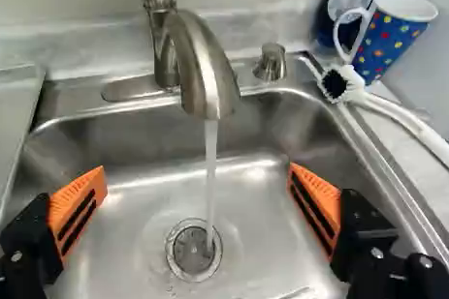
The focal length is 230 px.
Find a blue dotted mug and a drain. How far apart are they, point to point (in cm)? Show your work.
Blue dotted mug: pixel (397, 17), depth ≈ 33.0 cm
Drain: pixel (192, 262), depth ≈ 45.2 cm
Difference in the image plane ≈ 52.3 cm
Depth difference = 45.2 - 33.0 = 12.2 cm
Total distance = √(difference in the image plane² + depth difference²) = √(52.3² + 12.2²) = 53.7 cm
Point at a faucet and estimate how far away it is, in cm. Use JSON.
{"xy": [190, 58], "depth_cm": 18.9}
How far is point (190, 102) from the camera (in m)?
0.19
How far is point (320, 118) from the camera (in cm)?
42.2
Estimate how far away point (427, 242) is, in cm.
27.5
